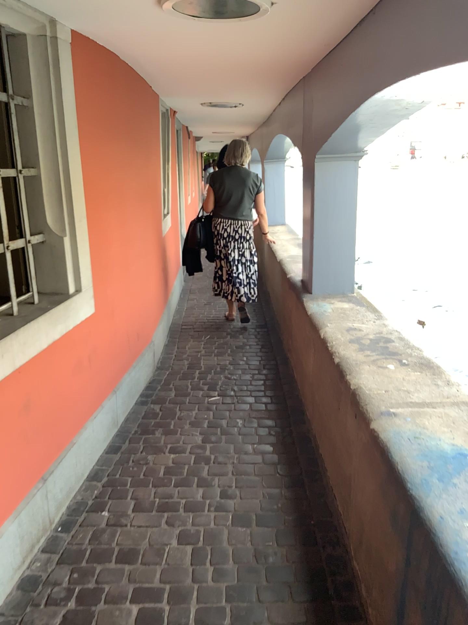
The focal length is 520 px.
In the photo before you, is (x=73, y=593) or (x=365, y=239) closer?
(x=73, y=593)

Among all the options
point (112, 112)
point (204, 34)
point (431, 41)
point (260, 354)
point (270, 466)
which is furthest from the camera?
point (260, 354)

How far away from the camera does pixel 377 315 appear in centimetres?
285

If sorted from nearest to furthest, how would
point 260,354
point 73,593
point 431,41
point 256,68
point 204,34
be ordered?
point 431,41 → point 73,593 → point 204,34 → point 256,68 → point 260,354

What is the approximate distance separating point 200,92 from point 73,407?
8.35 ft

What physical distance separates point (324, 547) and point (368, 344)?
885mm

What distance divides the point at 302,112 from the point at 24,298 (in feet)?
6.81

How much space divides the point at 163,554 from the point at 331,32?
86.6 inches

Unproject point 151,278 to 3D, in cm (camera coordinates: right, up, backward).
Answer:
(-58, 19, -371)

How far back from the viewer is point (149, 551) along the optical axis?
1.99 meters

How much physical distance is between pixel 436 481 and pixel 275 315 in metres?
3.28

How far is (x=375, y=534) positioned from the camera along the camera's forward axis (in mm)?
1653

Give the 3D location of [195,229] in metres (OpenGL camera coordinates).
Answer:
(-0.35, 0.70, -4.80)

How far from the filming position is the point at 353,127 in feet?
8.25

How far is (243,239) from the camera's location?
4.59m

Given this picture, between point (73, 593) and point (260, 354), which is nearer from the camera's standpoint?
point (73, 593)

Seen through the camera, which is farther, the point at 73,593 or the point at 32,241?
the point at 32,241

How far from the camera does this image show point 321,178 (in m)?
3.17

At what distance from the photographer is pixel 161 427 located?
2.92 meters

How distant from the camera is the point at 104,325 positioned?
274cm

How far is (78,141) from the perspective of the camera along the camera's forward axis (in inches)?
90.0

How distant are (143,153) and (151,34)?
1.15 m

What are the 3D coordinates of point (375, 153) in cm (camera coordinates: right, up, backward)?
(80, 85, -294)
